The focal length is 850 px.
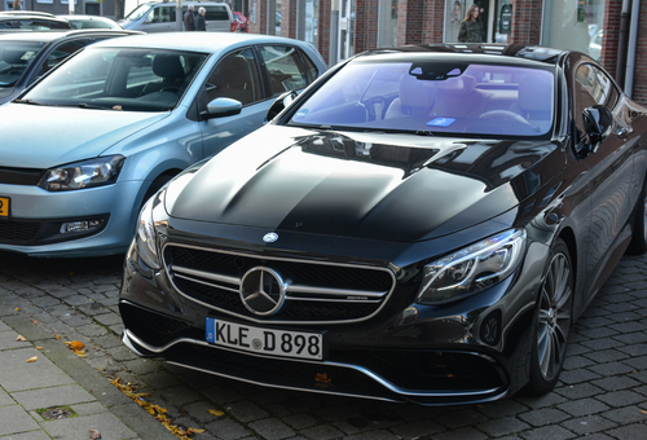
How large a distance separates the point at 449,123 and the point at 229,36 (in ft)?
10.5

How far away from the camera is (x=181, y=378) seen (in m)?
4.17

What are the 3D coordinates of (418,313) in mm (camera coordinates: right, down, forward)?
(373, 368, 3369)

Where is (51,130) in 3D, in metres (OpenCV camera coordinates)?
(-1.93, -0.64, 5.96)

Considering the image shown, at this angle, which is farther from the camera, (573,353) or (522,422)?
(573,353)

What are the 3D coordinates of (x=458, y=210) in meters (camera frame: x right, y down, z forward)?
(0.58, -0.04, 3.65)

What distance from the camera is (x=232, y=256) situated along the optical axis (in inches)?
142

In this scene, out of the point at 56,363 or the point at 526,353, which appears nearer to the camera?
the point at 526,353

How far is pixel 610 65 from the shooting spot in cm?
1747

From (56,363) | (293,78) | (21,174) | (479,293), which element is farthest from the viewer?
(293,78)

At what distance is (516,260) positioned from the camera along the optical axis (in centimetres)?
354

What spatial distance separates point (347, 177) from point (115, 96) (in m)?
3.35

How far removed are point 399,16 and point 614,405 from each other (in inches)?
915

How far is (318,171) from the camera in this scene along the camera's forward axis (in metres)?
4.13

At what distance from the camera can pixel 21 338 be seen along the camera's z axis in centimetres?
460

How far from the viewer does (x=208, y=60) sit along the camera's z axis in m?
6.82

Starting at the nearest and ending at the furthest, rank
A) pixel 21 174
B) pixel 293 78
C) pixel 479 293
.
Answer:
pixel 479 293 < pixel 21 174 < pixel 293 78

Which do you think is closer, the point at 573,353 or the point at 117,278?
the point at 573,353

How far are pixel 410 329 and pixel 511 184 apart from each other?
97cm

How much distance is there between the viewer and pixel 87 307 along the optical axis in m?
5.24

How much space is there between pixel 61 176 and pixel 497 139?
9.30 feet

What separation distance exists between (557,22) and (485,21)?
9.54 feet

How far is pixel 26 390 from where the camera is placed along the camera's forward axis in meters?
3.91
